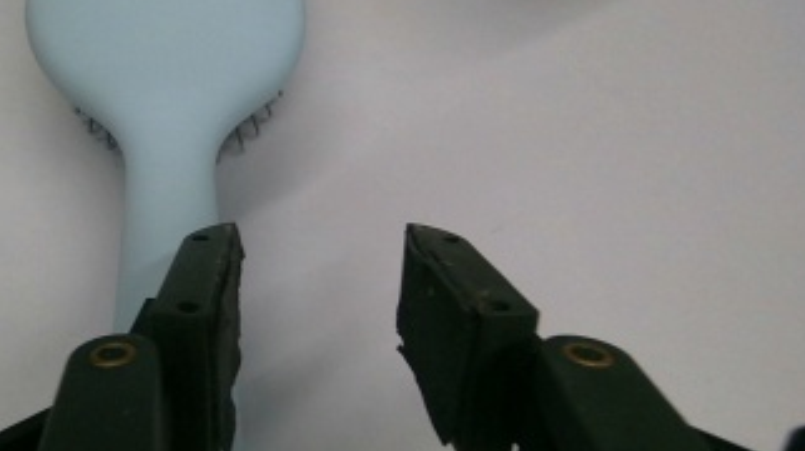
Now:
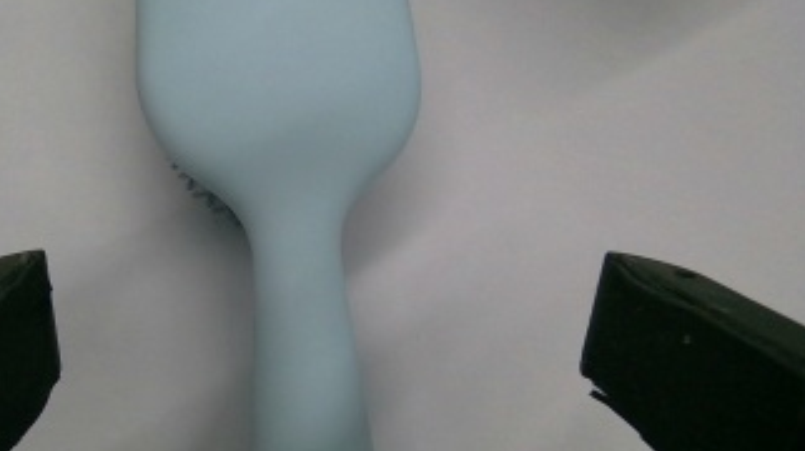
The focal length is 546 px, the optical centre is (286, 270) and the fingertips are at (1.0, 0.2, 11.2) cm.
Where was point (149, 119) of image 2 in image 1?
[33, 47]
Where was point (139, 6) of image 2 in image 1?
out of view
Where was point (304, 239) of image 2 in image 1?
[174, 156]
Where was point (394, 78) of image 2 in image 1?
[276, 20]
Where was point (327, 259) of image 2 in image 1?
[196, 175]
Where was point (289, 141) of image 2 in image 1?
[166, 68]
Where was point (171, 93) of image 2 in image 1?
[52, 20]
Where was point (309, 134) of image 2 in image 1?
[186, 62]
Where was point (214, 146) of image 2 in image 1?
[91, 69]
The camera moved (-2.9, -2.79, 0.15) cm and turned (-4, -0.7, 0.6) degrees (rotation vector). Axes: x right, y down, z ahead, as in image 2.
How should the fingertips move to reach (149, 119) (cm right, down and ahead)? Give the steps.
In image 1: (33, 47)
Lens distortion: small
Without the rotation = (33, 47) rotated by (4, 0.7, -0.6) degrees = (31, 5)
Disparity in x = 31 - 149 = -118 px
Pixels from centre = 31 - 286 = -255 px
Depth = (focal length * move right - pixels from centre * move ahead) / disparity = (546 * (-2.9) - (-255) * 0.15) / (-118) = (-1583.4 - (-38.25)) / (-118) = -1545.15 / (-118) = 13.1 cm
Right of the camera = (x - centre x) * depth / focal length = (149 - 286) * 13.1 / 546 = -3.3 cm
Down from the camera = (y - centre y) * depth / focal length = (119 - 270) * 13.1 / 546 = -3.6 cm
From the fingertips = (right, down, depth) - fingertips = (-3.3, -3.6, 13.1) - (1.0, 0.2, 11.2) = (-4.3, -3.8, 1.9) cm
Between the fingers? no
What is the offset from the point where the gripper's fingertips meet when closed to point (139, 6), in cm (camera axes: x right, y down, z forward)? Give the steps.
In image 1: out of view, so can't triangulate
Estimated depth ≈ 13.0 cm
Right of the camera = (x - centre x) * depth / focal length = (139 - 286) * 13.0 / 546 = -3.5 cm
Down from the camera = (y - centre y) * depth / focal length = (6 - 270) * 13.0 / 546 = -6.3 cm
From the fingertips = (right, down, depth) - fingertips = (-3.5, -6.3, 13.0) - (1.0, 0.2, 11.2) = (-4.5, -6.5, 1.8) cm
Between the fingers? no
